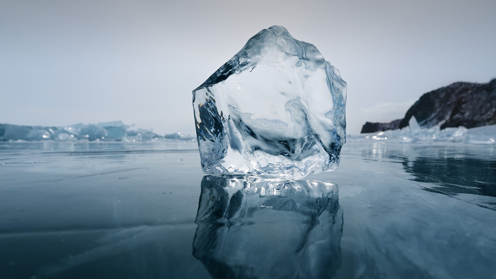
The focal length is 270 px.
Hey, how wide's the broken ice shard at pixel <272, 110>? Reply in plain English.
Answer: Best guess: 39.0 cm.
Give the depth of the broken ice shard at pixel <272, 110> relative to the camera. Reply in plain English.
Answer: That's 66.8 cm.
